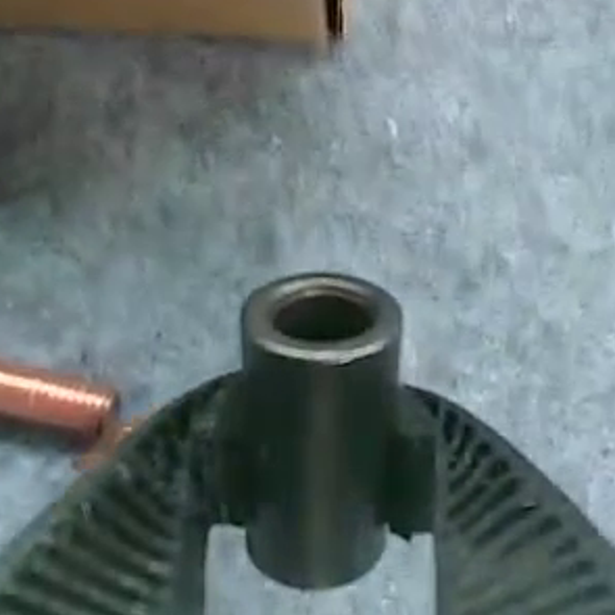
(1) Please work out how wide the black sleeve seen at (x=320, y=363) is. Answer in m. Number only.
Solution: 0.020
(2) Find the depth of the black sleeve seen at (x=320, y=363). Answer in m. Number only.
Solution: 0.101
